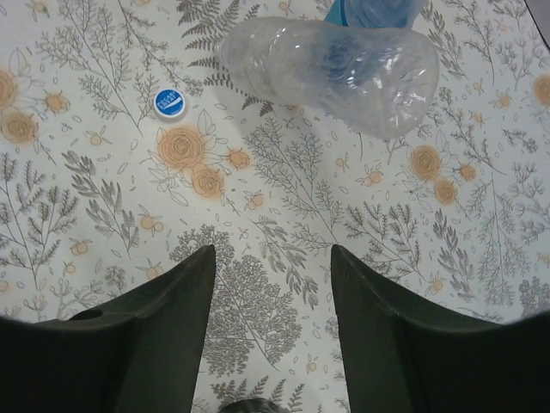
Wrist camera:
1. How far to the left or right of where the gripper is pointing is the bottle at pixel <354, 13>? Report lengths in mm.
right: 59 millimeters
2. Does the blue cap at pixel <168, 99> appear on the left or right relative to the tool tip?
left
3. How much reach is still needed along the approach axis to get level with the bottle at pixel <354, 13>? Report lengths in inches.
7.5 inches
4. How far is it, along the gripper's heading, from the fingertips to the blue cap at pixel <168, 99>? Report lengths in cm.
19.7 centimeters
